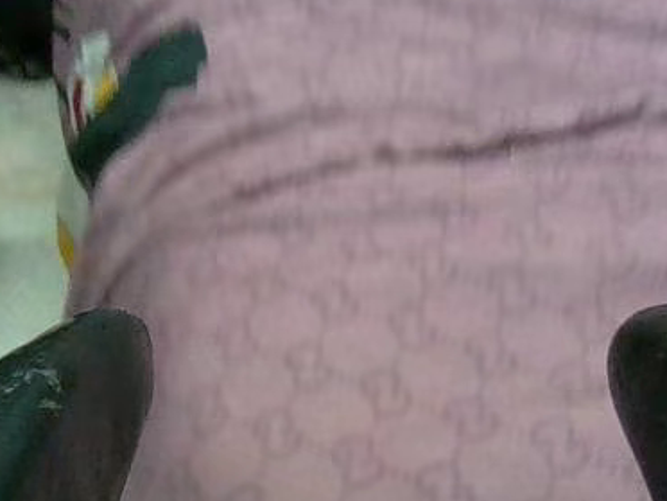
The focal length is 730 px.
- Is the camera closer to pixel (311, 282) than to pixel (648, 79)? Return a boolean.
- true
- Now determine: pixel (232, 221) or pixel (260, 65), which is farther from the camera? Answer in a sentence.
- My answer is pixel (260, 65).
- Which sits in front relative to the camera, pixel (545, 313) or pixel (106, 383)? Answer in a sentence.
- Pixel (106, 383) is closest.
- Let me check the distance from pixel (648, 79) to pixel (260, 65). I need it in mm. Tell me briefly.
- roughly 155 mm
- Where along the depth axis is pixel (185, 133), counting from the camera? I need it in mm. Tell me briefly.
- Close to 289 mm.
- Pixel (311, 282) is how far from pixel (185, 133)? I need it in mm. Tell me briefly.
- Estimated: 91 mm.
